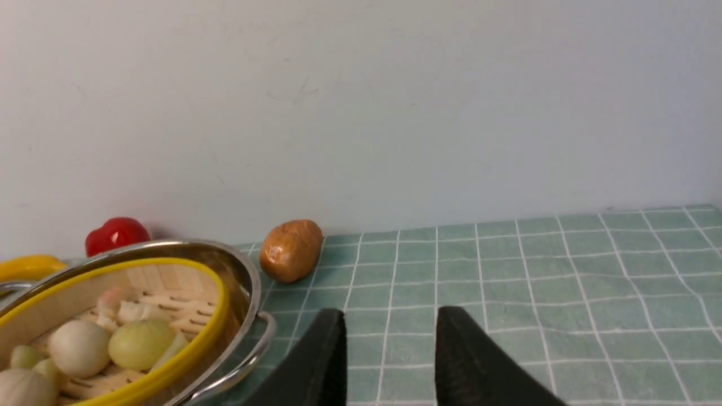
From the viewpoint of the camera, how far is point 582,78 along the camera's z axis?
1.671 feet

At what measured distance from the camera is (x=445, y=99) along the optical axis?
0.535m

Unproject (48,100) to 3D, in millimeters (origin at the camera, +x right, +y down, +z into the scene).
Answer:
(-366, -127, 582)

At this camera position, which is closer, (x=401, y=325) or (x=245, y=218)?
(x=401, y=325)

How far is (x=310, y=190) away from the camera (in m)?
0.621

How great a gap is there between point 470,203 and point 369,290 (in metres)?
0.162

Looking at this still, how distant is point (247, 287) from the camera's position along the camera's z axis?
49.0cm

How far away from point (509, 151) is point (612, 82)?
120 millimetres

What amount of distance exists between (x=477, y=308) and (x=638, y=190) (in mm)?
242

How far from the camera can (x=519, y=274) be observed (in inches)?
20.83

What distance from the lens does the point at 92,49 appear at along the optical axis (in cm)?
54.2

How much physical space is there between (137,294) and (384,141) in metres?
0.316

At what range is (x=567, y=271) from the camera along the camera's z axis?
52.0 centimetres

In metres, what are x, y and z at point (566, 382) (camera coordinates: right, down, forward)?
(0.155, 0.136, 0.411)

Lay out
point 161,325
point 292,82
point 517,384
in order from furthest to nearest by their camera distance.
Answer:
point 292,82 → point 161,325 → point 517,384

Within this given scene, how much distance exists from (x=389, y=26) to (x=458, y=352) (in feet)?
1.491

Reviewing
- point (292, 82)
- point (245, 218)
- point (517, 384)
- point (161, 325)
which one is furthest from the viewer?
point (245, 218)

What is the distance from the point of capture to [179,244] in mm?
559

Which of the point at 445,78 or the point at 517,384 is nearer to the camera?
the point at 517,384

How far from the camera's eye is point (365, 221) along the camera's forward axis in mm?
639

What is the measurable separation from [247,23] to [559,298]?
0.406 m

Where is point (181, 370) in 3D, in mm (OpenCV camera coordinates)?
(-148, 123, 400)

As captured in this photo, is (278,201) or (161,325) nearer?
(161,325)
